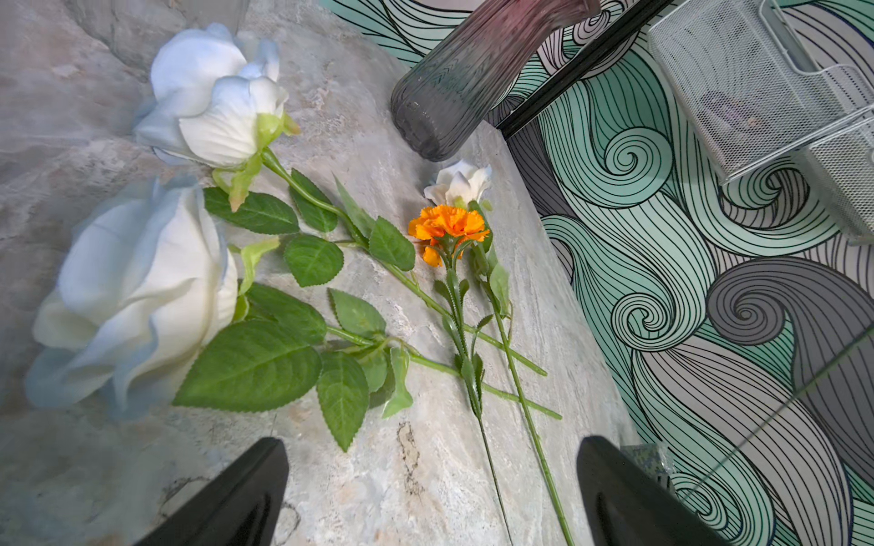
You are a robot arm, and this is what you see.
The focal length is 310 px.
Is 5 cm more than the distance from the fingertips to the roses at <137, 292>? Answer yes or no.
no

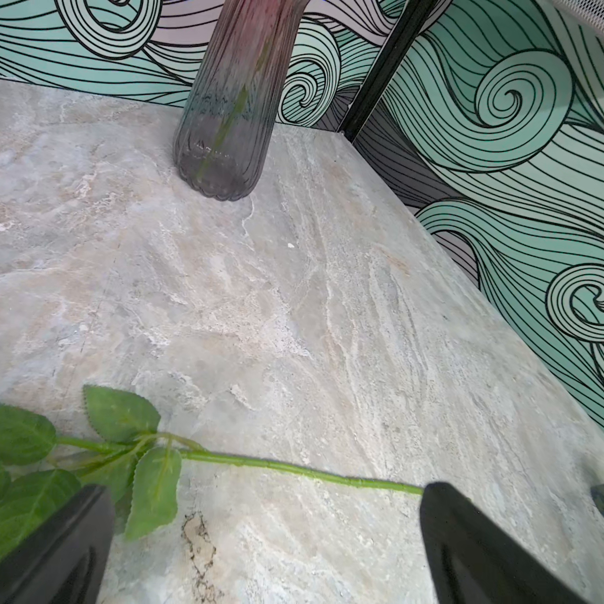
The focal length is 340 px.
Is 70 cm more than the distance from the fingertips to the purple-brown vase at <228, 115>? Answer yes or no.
yes

